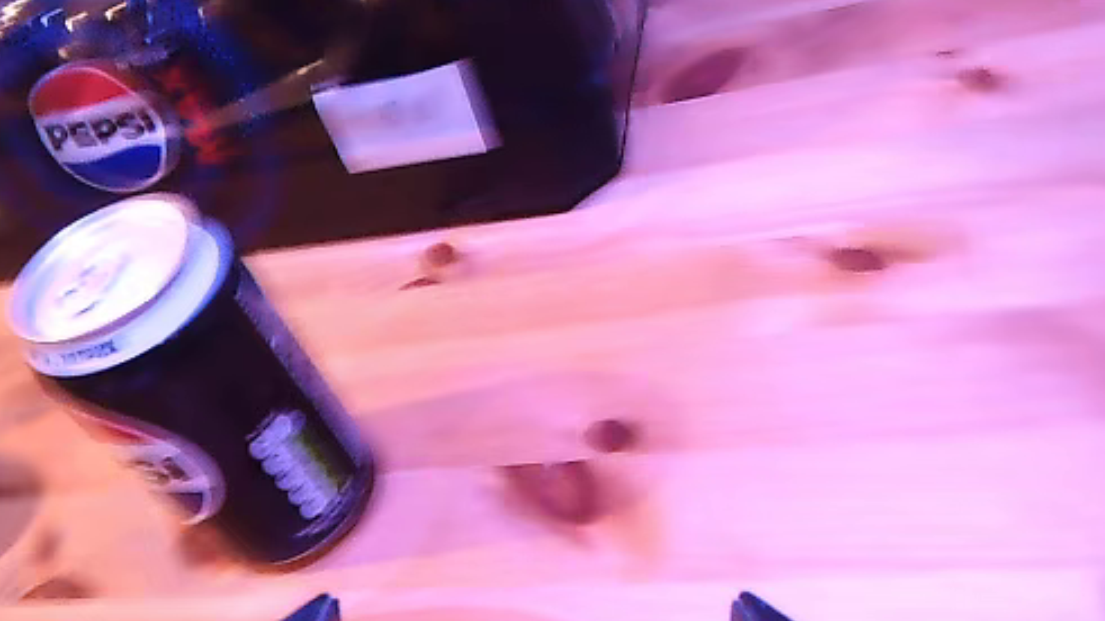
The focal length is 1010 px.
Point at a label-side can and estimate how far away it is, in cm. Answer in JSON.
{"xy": [147, 327], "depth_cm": 26.3}
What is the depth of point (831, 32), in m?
0.431
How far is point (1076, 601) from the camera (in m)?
0.255
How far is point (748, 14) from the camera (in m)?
0.458
